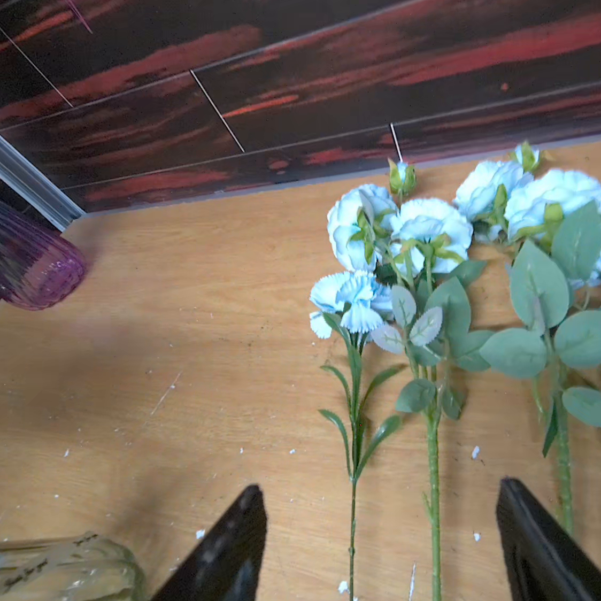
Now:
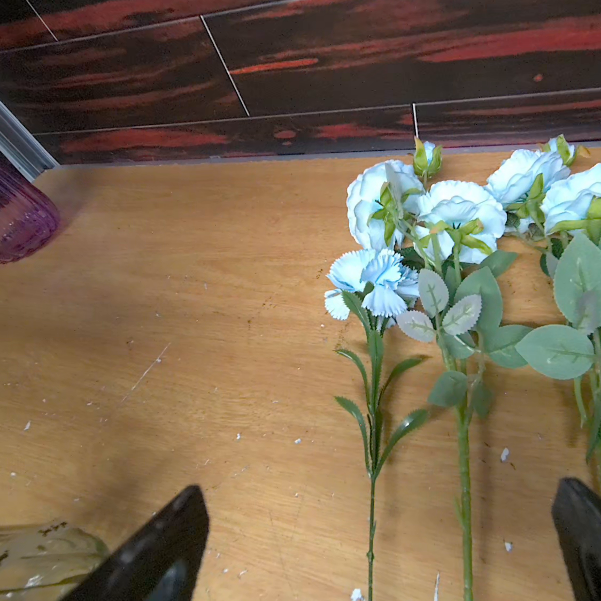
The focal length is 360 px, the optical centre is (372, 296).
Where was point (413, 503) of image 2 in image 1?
[393, 502]
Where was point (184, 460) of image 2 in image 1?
[196, 475]
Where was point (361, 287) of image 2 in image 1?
[340, 307]
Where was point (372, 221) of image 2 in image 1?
[352, 243]
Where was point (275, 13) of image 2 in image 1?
[255, 59]
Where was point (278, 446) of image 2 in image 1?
[275, 457]
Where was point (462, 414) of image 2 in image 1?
[431, 418]
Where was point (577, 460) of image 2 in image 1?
[539, 453]
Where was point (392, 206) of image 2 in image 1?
[369, 227]
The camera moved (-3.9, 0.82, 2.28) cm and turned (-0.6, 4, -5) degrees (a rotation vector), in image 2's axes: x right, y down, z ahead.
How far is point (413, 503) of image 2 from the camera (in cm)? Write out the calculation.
Same point in image 1: (393, 502)
Lens distortion: small, but non-square pixels can throw off triangulation
Depth by eye: about 21.7 cm
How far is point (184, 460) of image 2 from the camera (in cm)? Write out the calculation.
Same point in image 1: (196, 475)
Lens distortion: small, but non-square pixels can throw off triangulation
Depth by eye: about 26.0 cm
